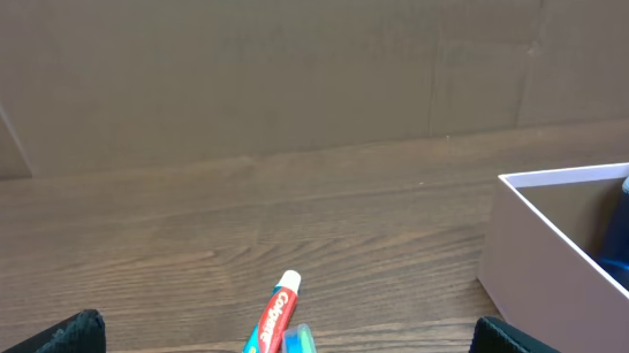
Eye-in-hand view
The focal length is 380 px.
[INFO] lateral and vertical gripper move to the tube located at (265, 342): 1.9 cm to the left and 14.4 cm down.
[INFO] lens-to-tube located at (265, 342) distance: 27.4 cm.
